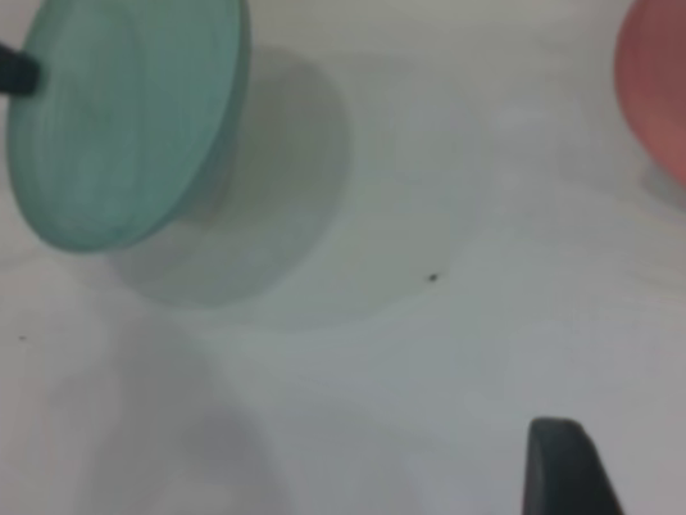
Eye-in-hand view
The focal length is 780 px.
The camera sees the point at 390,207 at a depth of 48 cm.
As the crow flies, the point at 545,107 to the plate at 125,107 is 24 cm.
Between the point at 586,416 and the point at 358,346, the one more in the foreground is the point at 586,416.
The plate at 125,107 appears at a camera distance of 45 cm.
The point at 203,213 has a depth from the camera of 53 cm.
